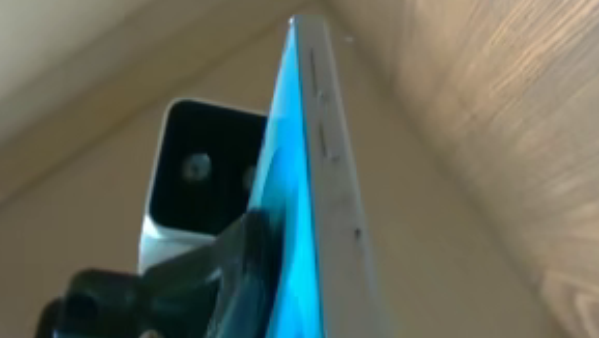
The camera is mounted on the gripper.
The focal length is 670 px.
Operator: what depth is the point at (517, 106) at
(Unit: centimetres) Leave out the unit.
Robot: 46.5
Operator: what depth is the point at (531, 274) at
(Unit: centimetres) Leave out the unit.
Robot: 75.4
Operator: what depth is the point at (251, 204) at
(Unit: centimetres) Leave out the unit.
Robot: 20.4
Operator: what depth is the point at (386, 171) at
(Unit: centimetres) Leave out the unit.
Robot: 79.9
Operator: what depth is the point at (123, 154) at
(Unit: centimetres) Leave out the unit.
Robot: 87.7
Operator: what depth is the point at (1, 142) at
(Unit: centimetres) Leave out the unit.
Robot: 89.4
